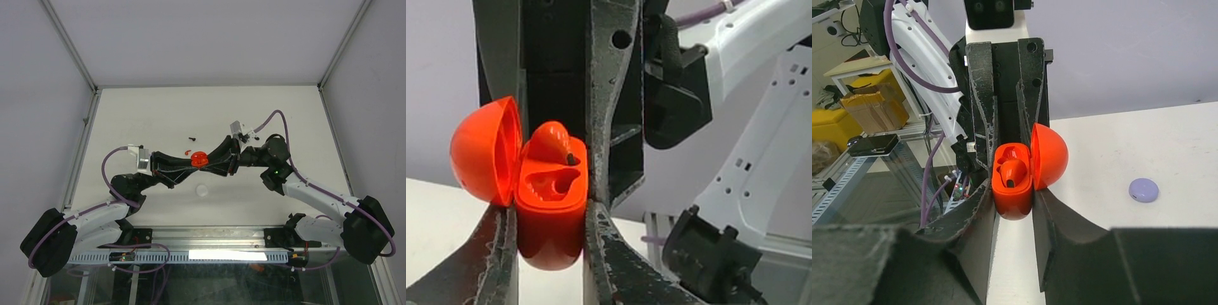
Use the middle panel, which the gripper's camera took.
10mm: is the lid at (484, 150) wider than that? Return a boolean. True
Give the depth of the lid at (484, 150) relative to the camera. Depth: 13.0cm.
